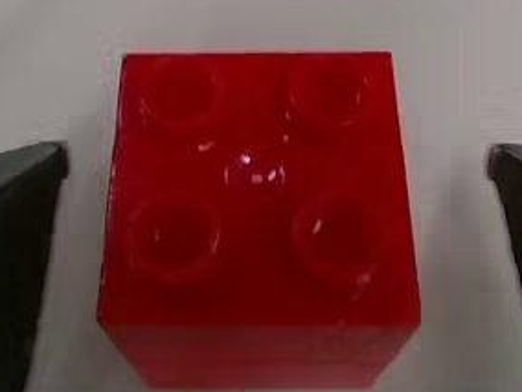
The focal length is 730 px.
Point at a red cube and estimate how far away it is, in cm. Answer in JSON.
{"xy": [261, 208], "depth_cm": 7.8}
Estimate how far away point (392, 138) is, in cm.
8.1
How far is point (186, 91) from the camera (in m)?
0.09
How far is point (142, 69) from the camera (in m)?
0.09
